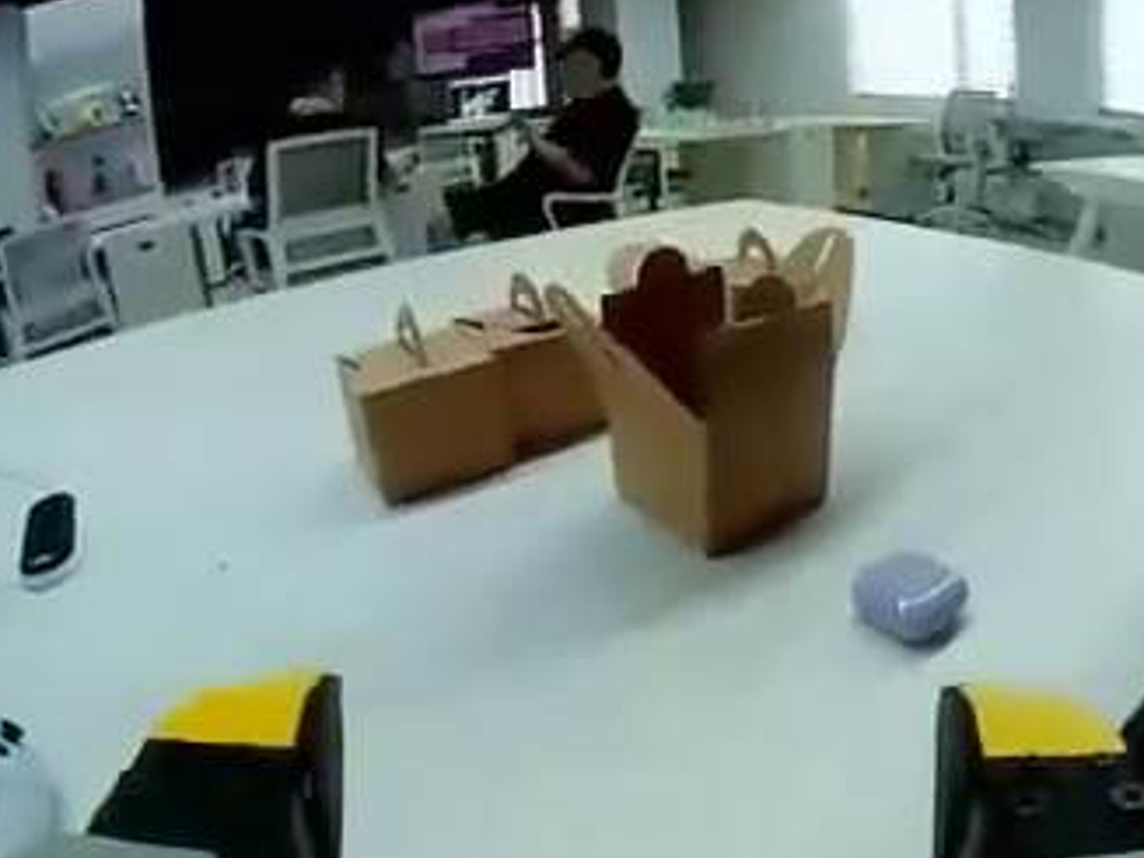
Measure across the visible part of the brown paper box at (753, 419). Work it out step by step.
Actual size ≈ 15.9 cm
Endpoints: (699, 269), (789, 519)
Size in the image = √((789 − 699)² + (519 − 269)²) = 266 px
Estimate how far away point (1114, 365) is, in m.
0.572
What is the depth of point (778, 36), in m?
5.697
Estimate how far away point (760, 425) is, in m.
0.384
